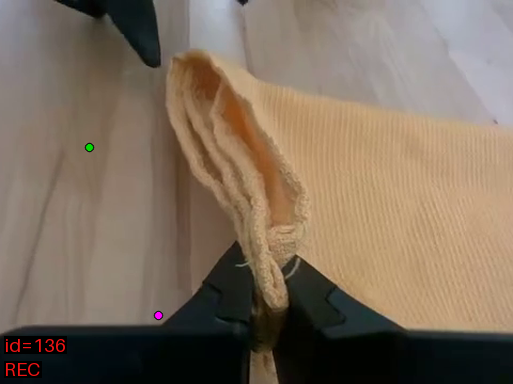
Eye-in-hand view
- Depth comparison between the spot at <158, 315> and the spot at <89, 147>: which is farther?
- The spot at <89, 147>
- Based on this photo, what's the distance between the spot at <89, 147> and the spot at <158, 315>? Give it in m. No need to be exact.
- 0.10 meters
